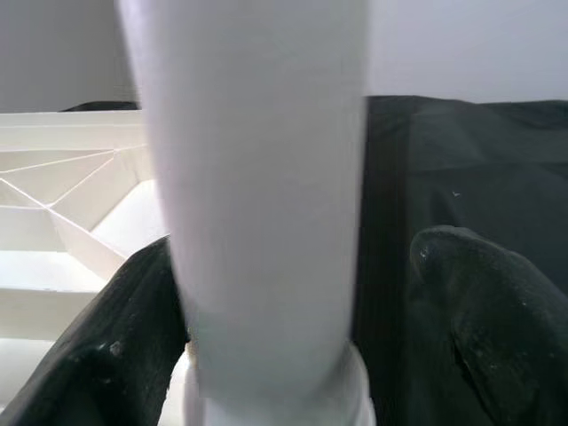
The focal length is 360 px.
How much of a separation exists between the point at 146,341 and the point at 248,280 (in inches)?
0.82

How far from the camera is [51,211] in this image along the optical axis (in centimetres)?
22.7

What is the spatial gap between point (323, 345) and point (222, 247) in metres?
0.030

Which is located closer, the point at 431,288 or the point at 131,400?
the point at 131,400

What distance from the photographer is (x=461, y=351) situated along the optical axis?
72mm

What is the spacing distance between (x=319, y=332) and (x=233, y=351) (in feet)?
0.057

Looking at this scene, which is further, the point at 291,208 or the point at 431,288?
the point at 431,288

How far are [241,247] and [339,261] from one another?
1.7cm

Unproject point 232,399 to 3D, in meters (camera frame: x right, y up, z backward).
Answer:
(-0.011, -0.041, -0.076)

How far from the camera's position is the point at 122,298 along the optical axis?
6.3cm

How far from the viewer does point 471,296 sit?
0.072m

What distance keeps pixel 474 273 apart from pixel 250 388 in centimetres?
5.1

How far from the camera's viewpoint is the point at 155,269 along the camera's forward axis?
0.068 meters

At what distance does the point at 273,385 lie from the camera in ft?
0.239

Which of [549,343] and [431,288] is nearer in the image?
[549,343]

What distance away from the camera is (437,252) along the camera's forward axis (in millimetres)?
82

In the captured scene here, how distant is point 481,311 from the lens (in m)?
0.069

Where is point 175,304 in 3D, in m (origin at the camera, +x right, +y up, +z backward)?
(-0.021, -0.019, -0.070)

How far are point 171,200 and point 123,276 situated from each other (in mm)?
19

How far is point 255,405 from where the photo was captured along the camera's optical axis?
7.5 cm

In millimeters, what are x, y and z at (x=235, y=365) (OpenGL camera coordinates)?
(-10, -31, -72)
